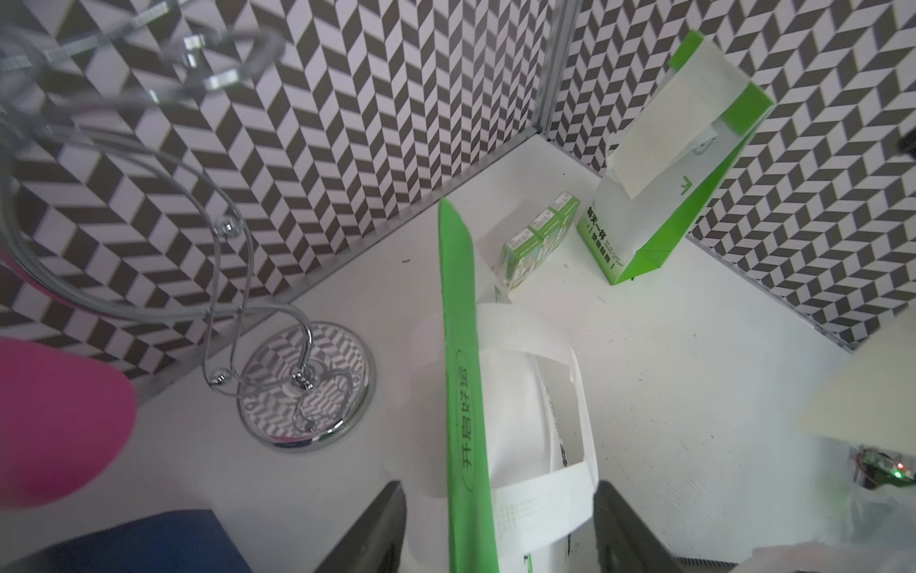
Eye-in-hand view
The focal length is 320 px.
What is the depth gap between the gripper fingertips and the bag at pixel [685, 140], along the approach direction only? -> 308 millimeters
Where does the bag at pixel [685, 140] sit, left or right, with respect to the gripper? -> right
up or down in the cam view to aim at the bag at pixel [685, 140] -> up
